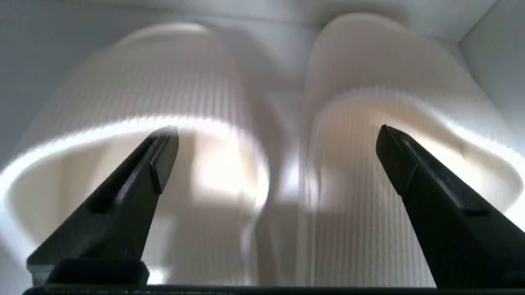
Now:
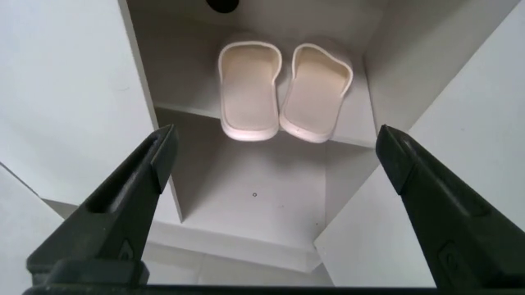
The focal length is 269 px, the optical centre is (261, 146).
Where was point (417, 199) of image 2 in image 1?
on the gripper
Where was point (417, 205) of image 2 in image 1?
on the gripper
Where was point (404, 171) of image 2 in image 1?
on the gripper
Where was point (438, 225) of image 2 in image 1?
on the gripper
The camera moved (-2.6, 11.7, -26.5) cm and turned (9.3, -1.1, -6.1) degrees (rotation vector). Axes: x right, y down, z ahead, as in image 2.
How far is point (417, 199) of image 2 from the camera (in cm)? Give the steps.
Match in image 1: it moves with the camera, so can't triangulate
Depth ≈ 9.8 cm
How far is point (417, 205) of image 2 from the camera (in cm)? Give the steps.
Match in image 1: it moves with the camera, so can't triangulate
Depth ≈ 9.8 cm
